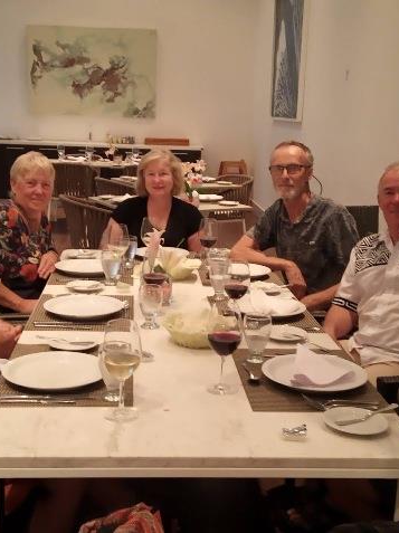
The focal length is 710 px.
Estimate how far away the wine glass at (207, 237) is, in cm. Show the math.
Endpoints: (206, 218), (204, 257)
Physical size: about 16.3 cm
Size in pixels = sqrt((206 - 204)^2 + (257 - 218)^2) = 39 px
Depth = focal length * physical size / size in pixels = 710 * 16.3 / 39 = 296.7 cm
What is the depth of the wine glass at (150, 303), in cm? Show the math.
Endpoints: (151, 284), (149, 329)
Physical size: about 13.3 cm
Size in pixels = sqrt((151 - 149)^2 + (329 - 284)^2) = 45 px
Depth = focal length * physical size / size in pixels = 710 * 13.3 / 45 = 209.8 cm
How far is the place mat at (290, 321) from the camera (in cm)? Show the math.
Endpoints: (207, 300), (320, 325)
Physical size: about 37.9 cm
Size in pixels = sqrt((320 - 207)^2 + (325 - 300)^2) = 116 px
Depth = focal length * physical size / size in pixels = 710 * 37.9 / 116 = 232.0 cm
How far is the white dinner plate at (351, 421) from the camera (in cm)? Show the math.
Endpoints: (321, 416), (389, 426)
Physical size: about 14.5 cm
Size in pixels = sqrt((389 - 321)^2 + (426 - 416)^2) = 69 px
Depth = focal length * physical size / size in pixels = 710 * 14.5 / 69 = 149.2 cm
